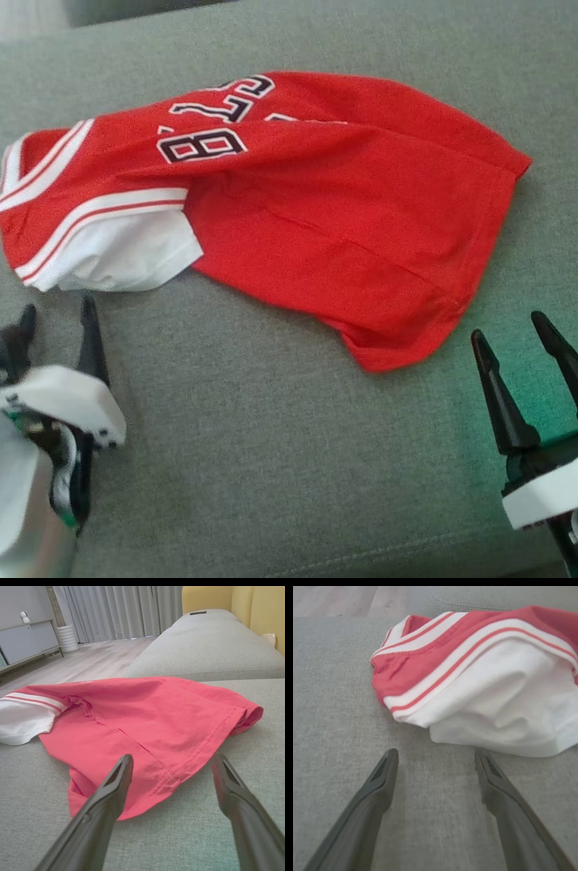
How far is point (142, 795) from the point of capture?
0.163 metres

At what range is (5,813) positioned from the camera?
196 millimetres

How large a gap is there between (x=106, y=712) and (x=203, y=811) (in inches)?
7.42

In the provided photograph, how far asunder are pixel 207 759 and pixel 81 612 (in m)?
4.375

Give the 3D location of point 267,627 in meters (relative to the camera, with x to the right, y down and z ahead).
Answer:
(0.597, -0.485, 0.888)

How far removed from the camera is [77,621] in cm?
392.2

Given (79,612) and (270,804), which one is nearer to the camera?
(270,804)

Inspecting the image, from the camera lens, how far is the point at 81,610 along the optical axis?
3806 millimetres

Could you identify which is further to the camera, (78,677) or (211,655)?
(78,677)

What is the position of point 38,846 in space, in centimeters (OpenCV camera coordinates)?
(-8.5, 9.7, 16.2)

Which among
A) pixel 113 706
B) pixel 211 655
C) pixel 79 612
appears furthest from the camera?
pixel 79 612

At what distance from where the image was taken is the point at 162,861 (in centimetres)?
13.0

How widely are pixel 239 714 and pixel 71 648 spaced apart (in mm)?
3635

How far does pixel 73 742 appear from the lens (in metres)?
0.235

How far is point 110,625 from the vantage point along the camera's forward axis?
12.470 feet

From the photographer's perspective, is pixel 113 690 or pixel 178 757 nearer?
pixel 178 757

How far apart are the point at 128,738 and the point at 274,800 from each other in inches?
5.76

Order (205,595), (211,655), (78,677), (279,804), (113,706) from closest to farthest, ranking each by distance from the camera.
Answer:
(279,804) → (113,706) → (211,655) → (78,677) → (205,595)

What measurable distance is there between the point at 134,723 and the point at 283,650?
2.401 feet

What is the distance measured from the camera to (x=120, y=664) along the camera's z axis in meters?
2.228

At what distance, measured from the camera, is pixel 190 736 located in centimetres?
19.4

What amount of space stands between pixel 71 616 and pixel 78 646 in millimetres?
657

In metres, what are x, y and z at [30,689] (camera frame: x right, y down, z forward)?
(-0.162, -0.056, 0.313)
